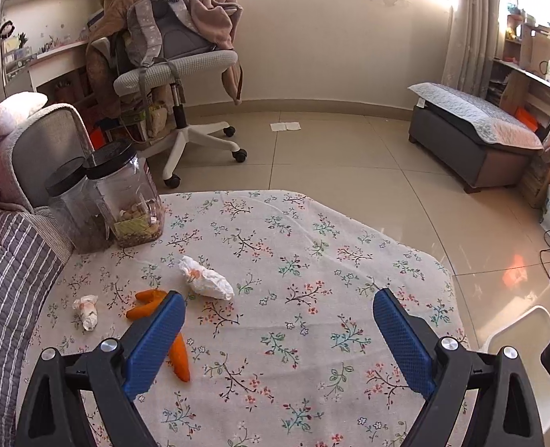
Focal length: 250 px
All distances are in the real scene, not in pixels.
1. distance from the spot at (370, 184) to the spot at (309, 261)? Tell me briefly.
702 millimeters
2. What's the depth to the spot at (309, 261)? Tell me briefly.
342 millimeters from the camera.
3. Kindly provide the distance between the spot at (378, 164) and the spot at (208, 350). Tell me briefly.
Straight line: 1048 millimeters.
4. Of the spot at (378, 164) and the spot at (369, 65), which lies nearer to the camera? Tell me briefly.
Closer: the spot at (378, 164)
